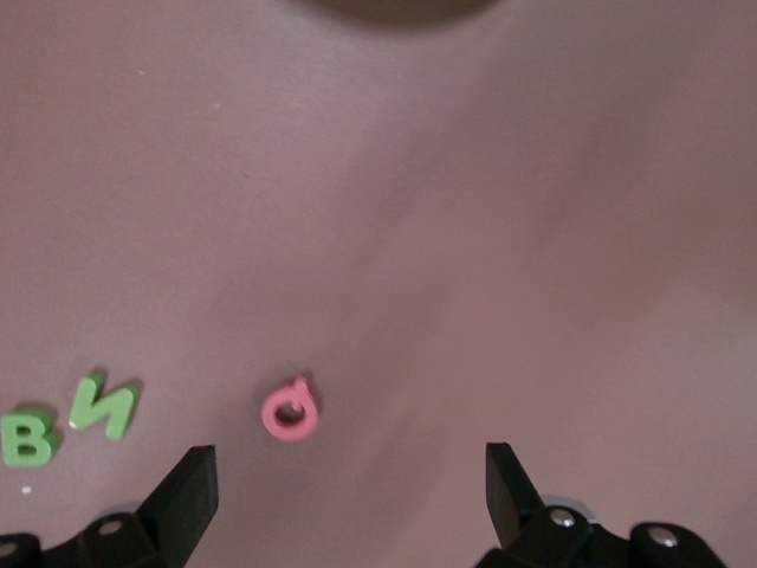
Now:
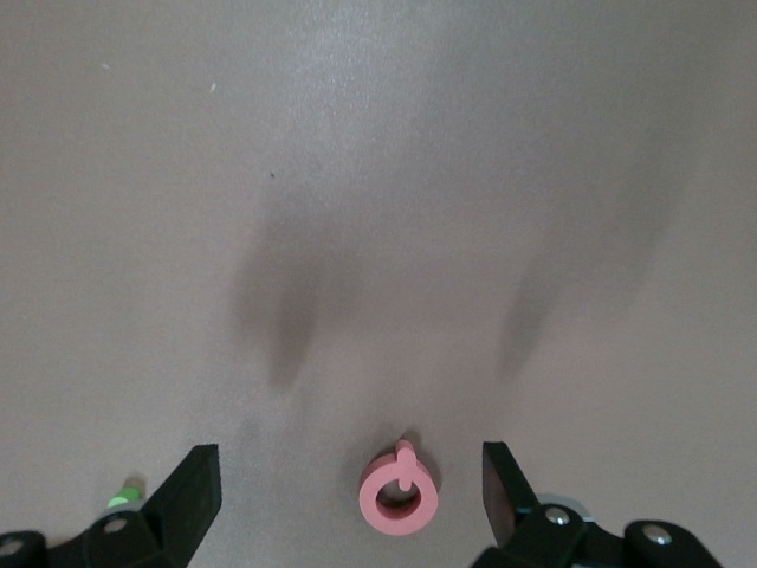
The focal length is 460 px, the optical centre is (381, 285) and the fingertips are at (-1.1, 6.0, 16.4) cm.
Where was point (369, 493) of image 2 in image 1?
[270, 409]
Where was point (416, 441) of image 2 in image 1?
[310, 378]
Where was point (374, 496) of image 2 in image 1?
[273, 411]
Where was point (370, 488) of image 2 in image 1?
[271, 405]
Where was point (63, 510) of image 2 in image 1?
[41, 381]
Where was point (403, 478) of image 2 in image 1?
[295, 401]
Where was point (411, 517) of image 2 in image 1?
[297, 429]
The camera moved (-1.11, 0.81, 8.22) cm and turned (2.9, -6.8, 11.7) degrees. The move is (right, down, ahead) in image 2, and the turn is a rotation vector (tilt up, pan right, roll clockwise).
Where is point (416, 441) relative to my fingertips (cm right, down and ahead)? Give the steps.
Same point in image 1: (310, 378)
Lens distortion: small
Without the rotation = (310, 378) rotated by (-2.9, 6.8, -11.7) degrees = (387, 408)
Parallax in y = 408 − 441 = -33 px
Pixels from centre = 408 − 285 = 123 px
Depth = (focal length × move down − pixels from centre × move ahead) ÷ parallax = (460 × 0.81 − 123 × 8.22) ÷ (-33) = (372.6 − 1011.06) ÷ (-33) = -638.46 ÷ (-33) = 19.3 cm
Right of the camera = (x − centre x) × depth ÷ focal length = (416 − 381) × 19.3 ÷ 460 = 1.5 cm
Down from the camera = (y − centre y) × depth ÷ focal length = (441 − 285) × 19.3 ÷ 460 = 6.5 cm
From the fingertips = (right, down, depth) − fingertips = (1.5, 6.5, 19.3) − (-1.1, 6.0, 16.4) = (2.6, 0.5, 2.9) cm
Is that point where the fingertips would close? no
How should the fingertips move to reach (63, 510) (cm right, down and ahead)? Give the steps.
Same point in image 1: (41, 381)
Lens distortion: small
Without the rotation = (41, 381) rotated by (-2.9, 6.8, -11.7) degrees = (141, 456)
Parallax in x = 141 − 63 = 78 px
Pixels from centre = 141 − 381 = -240 px
Depth = (focal length × move right − pixels from centre × move ahead) ÷ parallax = (460 × (-1.11) − (-240) × 8.22) ÷ 78 = (-510.6 − (-1972.8)) ÷ 78 = 1462.2 ÷ 78 = 18.7 cm
Right of the camera ≈ -13.1 cm
Down from the camera ≈ 9.3 cm
From the fingertips = (right, down, depth) − fingertips = (-13.1, 9.3, 18.7) − (-1.1, 6.0, 16.4) = (-12.0, 3.3, 2.3) cm
Is that point where the fingertips would close? no
